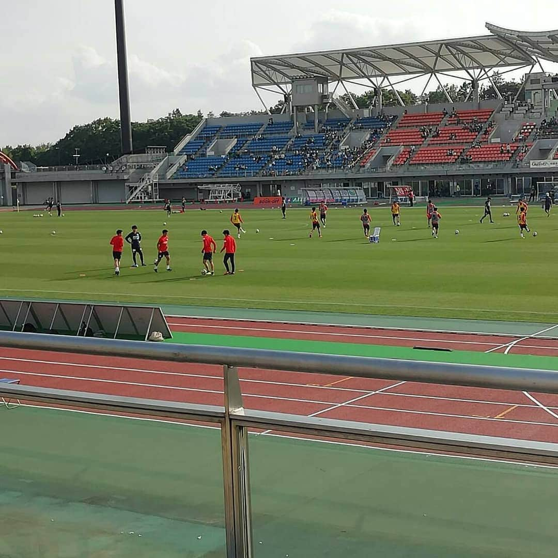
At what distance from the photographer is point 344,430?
2594 mm

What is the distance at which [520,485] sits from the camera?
9.14 feet

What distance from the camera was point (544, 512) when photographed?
8.88 ft

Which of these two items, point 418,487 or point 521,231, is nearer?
point 418,487

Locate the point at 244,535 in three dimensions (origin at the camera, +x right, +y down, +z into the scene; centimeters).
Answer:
(-12, 87, 291)

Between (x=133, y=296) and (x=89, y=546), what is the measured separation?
21.2 m

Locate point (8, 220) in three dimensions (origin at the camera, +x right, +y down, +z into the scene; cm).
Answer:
(-2128, -460, 6781)

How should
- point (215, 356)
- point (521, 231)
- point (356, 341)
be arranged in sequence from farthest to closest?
point (521, 231) → point (356, 341) → point (215, 356)

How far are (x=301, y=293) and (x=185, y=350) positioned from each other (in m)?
20.7

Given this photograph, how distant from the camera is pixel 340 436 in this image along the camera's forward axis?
2.65 m

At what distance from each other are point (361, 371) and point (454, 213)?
185ft

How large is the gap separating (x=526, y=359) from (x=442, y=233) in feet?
87.4

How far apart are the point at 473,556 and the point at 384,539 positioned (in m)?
0.30

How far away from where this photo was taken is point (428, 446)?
251cm

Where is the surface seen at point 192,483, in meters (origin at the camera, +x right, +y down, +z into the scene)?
(-0.31, 0.74, 3.14)

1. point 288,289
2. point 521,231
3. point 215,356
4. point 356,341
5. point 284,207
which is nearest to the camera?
point 215,356

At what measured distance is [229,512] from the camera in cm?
293

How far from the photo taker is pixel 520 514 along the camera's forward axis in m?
2.77

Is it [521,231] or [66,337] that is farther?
[521,231]

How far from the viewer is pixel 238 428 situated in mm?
2836

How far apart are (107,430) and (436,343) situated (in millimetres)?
13044

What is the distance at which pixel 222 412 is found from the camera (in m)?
2.82

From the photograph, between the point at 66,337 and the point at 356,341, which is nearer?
the point at 66,337
